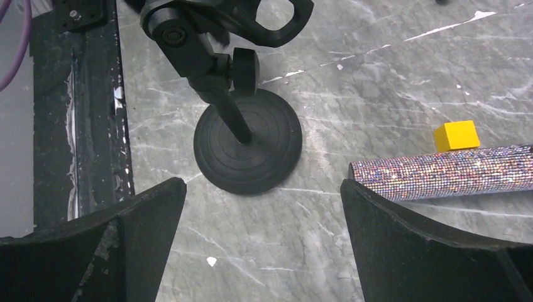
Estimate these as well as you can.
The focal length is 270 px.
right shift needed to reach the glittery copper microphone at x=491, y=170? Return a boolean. true
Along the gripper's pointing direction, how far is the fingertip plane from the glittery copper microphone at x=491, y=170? 4.6cm
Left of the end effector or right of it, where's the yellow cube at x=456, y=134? right
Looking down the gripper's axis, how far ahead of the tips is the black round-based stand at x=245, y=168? 7.9cm
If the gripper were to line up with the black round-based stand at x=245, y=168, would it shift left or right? left
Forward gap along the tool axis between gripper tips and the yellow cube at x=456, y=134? 8.5cm
